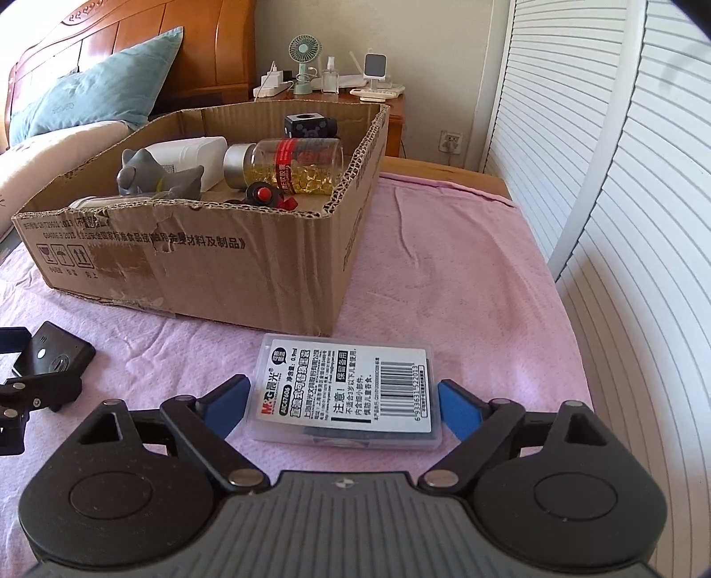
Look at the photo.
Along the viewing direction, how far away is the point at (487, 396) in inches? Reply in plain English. Somewhere near 6 inches.
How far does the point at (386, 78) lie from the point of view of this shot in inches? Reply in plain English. Depth: 35 inches.
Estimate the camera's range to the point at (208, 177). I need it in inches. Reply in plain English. It's about 10 inches away.
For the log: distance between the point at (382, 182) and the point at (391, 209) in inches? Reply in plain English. About 2 inches, straight-line.
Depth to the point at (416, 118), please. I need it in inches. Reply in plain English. It's about 42 inches away.
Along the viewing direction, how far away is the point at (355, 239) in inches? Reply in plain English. The camera is 8 inches from the point at (355, 239).
